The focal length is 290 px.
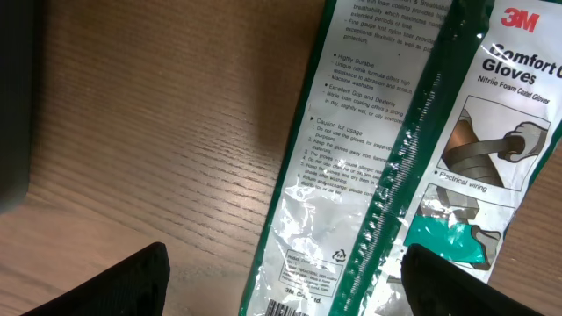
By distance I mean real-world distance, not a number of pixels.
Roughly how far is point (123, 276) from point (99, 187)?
0.133 meters

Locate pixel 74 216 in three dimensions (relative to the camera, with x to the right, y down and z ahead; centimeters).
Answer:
(-14.0, 3.9, 18.9)

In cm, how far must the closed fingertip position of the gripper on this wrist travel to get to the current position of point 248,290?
10.0

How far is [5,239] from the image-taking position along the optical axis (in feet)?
0.651

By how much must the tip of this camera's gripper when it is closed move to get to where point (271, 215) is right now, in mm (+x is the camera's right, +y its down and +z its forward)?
(-6, -1, 71)

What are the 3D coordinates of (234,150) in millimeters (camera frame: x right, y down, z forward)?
(-29, -5, 169)

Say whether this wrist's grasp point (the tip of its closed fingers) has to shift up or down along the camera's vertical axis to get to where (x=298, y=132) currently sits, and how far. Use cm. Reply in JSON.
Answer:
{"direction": "up", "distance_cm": 4.7}

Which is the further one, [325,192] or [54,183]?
[54,183]

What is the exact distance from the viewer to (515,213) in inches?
5.95

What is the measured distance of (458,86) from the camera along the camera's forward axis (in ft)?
0.445

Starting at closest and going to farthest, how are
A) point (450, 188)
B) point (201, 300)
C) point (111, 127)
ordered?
1. point (450, 188)
2. point (111, 127)
3. point (201, 300)

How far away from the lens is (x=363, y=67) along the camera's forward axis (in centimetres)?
14.0

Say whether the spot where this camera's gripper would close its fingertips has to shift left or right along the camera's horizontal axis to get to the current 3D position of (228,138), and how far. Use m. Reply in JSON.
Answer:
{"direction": "left", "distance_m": 0.031}

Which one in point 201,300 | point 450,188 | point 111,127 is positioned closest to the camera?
point 450,188

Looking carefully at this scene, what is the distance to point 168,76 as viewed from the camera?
16.2 cm

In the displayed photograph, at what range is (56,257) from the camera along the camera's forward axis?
19.9cm

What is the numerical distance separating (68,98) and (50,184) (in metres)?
0.060

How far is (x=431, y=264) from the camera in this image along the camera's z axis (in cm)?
7.7

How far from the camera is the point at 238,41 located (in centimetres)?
15.4

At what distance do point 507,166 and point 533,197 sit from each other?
1.55 inches

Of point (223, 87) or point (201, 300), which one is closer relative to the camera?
point (223, 87)

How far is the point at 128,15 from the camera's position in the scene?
0.156m

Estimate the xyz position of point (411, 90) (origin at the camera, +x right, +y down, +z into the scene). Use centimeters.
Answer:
(6.3, -3.3, 13.9)

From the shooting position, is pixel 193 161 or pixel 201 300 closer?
pixel 193 161

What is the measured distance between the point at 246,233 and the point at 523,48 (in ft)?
0.567

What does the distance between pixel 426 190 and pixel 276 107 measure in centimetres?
9.2

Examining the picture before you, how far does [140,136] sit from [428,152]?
16.3 cm
